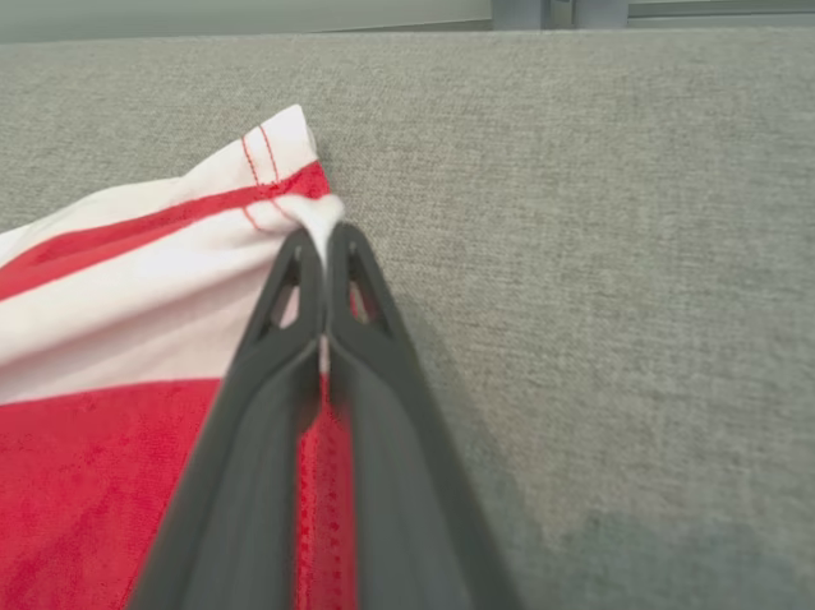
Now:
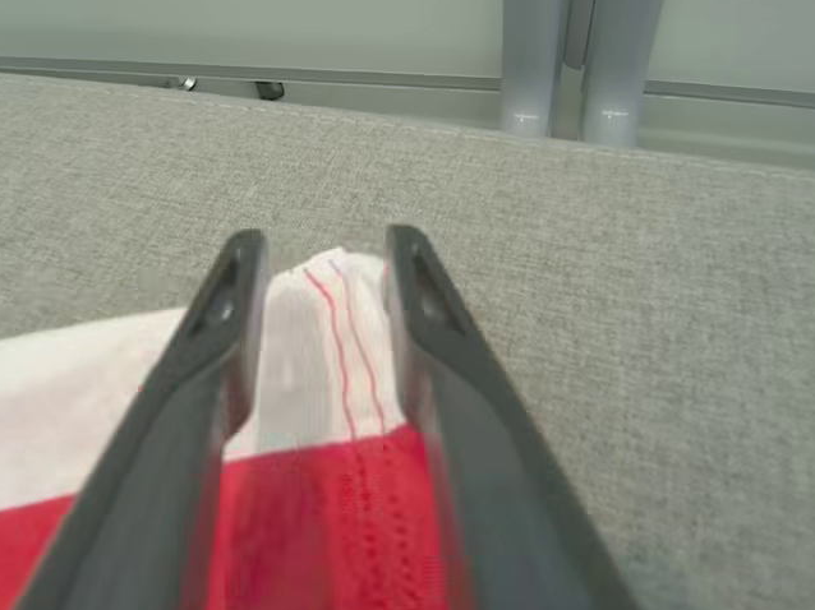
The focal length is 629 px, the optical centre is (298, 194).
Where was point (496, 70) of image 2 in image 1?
[486, 11]
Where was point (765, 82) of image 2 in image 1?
out of view
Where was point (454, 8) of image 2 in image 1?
out of view
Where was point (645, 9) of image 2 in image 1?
out of view
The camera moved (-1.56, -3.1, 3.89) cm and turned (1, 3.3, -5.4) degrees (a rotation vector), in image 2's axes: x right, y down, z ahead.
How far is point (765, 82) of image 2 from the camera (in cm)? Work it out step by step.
In image 1: out of view, so can't triangulate
Depth ≈ 44.3 cm
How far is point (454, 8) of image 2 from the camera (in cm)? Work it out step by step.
In image 1: out of view, so can't triangulate
Depth ≈ 45.8 cm
